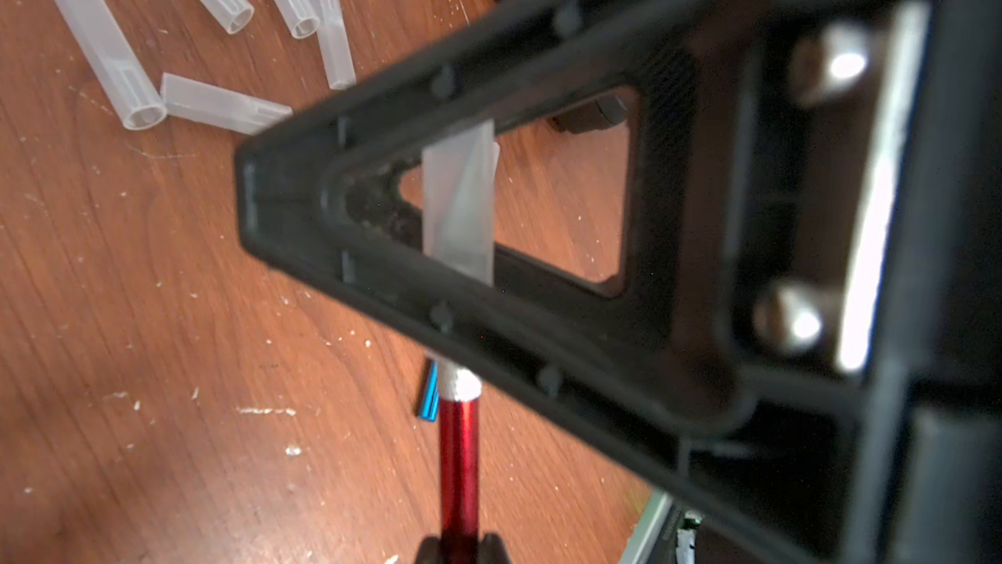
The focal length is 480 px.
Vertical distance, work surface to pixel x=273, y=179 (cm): 10
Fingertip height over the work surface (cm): 9
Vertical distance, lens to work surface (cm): 16
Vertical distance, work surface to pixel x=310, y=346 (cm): 0
